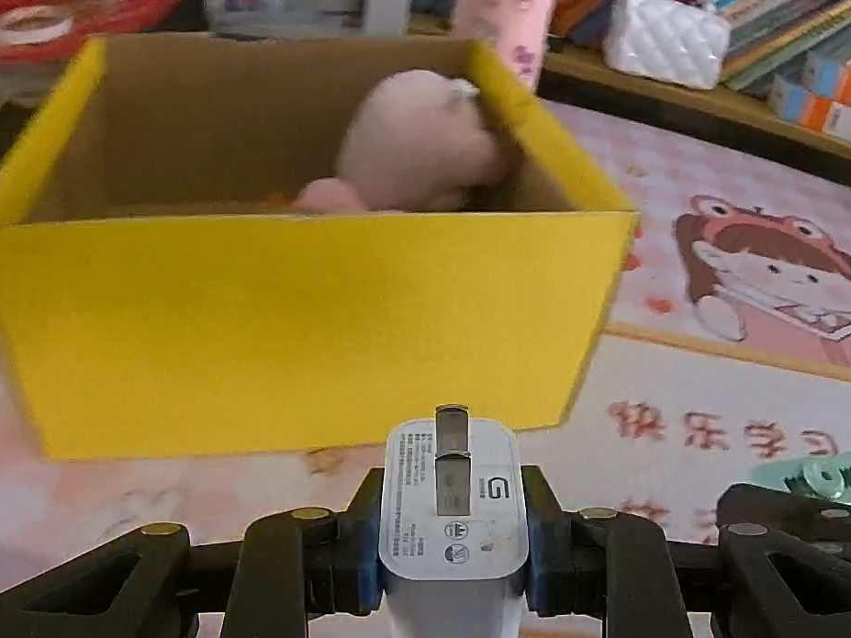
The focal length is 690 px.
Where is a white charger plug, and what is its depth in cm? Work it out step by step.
Location: (452, 511)
Edge pixels: (380, 538), (527, 538)
Span in pixels = 527 − 380 = 147 px
Actual span ≈ 2.4 cm
Distance = focal length × actual span ÷ span in pixels = 690 × 2.4 ÷ 147 = 11.3 cm
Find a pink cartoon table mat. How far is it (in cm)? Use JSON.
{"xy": [780, 273], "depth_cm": 47.9}
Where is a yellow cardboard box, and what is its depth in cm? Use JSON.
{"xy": [294, 319], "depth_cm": 23.6}
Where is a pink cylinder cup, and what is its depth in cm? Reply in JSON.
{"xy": [505, 6], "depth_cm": 52.4}
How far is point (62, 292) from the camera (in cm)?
20.3
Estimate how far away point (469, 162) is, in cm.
35.0
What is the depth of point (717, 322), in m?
0.413
